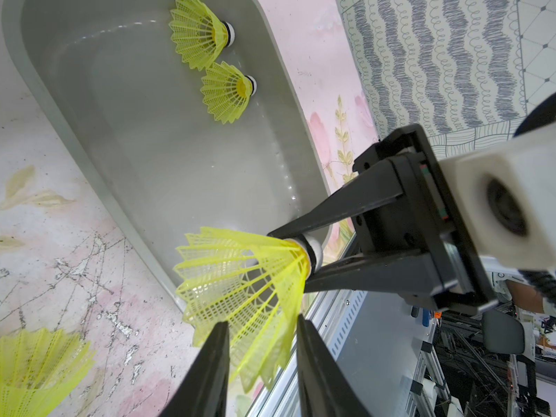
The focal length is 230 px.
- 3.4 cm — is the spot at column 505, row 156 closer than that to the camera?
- Nope
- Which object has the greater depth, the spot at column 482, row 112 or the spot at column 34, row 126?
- The spot at column 482, row 112
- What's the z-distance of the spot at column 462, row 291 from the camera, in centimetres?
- 13.1 cm
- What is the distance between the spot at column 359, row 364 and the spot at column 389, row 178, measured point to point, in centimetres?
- 53.1 cm
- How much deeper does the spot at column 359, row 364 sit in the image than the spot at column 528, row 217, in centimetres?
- 45.3 cm
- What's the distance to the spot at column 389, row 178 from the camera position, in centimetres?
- 13.1 cm
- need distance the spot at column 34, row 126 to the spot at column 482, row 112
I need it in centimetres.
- 76.8 cm
